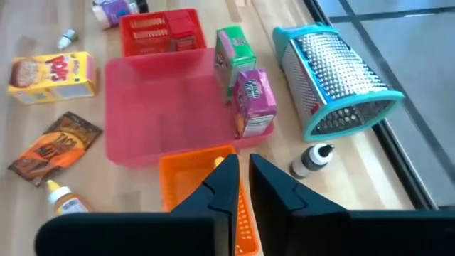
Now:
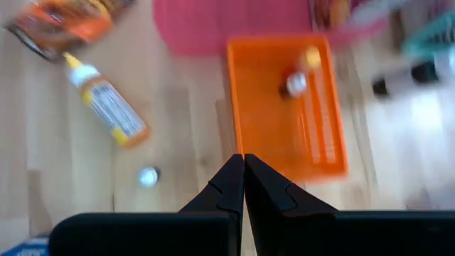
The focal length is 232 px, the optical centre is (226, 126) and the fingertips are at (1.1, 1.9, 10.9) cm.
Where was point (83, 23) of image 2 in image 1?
[62, 156]
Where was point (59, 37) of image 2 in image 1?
[44, 168]
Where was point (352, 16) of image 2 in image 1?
[246, 129]
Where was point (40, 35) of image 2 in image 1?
[30, 170]
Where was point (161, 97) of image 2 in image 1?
[117, 202]
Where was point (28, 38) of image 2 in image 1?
[21, 173]
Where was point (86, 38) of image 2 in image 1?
[63, 166]
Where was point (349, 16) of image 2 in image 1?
[244, 128]
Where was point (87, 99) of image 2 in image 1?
[59, 213]
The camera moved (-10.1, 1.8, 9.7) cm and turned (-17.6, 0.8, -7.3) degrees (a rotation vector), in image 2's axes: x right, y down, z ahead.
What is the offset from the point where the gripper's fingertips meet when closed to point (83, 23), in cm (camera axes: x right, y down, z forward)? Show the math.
Same point in image 1: (62, 156)
Lens distortion: small
With the camera's turn undone = (62, 156) rotated by (17.6, -0.8, 7.3) degrees = (55, 62)
Parallax in y = 62 - 23 = 39 px
Pixels from centre = 62 - 126 = -64 px
Depth = (focal length * move down - pixels from centre * move ahead) / parallax = (232 * 1.8 - (-64) * 9.7) / 39 = (417.6 - (-620.8)) / 39 = 1038.4 / 39 = 26.6 cm
Right of the camera ~ -16.5 cm
Down from the camera ~ -12.0 cm
Offset = (right, down, depth) - fingertips = (-16.5, -12.0, 26.6) - (1.1, 1.9, 10.9) = (-17.6, -13.9, 15.7) cm
Between the fingers? no
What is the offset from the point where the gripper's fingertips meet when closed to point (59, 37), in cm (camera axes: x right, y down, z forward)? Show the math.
Same point in image 1: (44, 168)
Lens distortion: small, but the shift is too small to rely on once the turn is undone
Depth ~ 24.4 cm
Right of the camera ~ -17.8 cm
Down from the camera ~ -9.5 cm
Offset = (right, down, depth) - fingertips = (-17.8, -9.5, 24.4) - (1.1, 1.9, 10.9) = (-18.9, -11.4, 13.5) cm
Between the fingers? no
